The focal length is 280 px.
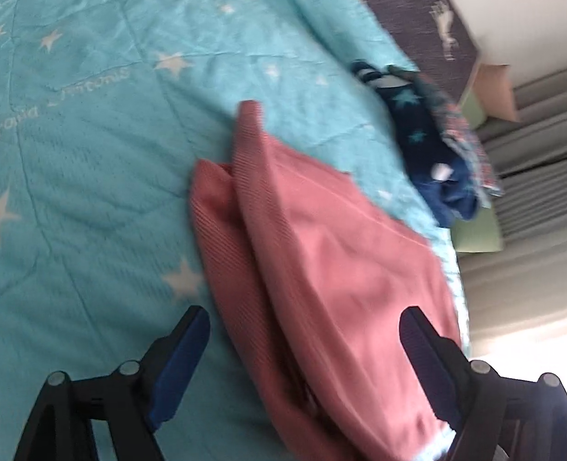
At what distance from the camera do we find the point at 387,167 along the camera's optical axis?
1.130 ft

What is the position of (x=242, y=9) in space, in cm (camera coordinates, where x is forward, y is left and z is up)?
(22.5, 4.7, 23.1)

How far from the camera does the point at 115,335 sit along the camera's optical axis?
93 mm

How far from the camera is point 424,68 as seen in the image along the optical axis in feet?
2.668

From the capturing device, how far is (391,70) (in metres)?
0.490

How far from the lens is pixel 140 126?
5.09 inches

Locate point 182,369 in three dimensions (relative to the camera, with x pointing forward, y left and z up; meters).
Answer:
(0.081, 0.034, -0.045)

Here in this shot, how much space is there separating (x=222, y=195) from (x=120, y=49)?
0.423ft

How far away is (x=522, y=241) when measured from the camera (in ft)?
3.282

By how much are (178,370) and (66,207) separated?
3.32 inches

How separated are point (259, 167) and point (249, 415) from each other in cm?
12.3

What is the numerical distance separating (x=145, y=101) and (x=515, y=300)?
1.499 m

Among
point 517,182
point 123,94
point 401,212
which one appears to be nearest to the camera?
point 123,94

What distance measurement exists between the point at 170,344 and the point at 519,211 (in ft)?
5.071

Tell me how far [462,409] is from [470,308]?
1.449 m

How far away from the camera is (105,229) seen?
105mm

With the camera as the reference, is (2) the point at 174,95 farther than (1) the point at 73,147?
Yes

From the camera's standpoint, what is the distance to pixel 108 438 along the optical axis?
73 mm

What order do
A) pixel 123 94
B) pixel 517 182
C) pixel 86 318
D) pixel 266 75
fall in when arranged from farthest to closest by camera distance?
pixel 517 182 > pixel 266 75 > pixel 123 94 > pixel 86 318

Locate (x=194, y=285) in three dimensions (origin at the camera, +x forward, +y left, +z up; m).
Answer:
(0.123, 0.041, -0.025)

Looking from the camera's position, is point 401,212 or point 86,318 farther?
point 401,212

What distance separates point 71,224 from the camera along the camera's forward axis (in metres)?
0.096

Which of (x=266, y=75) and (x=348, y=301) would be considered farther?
(x=266, y=75)
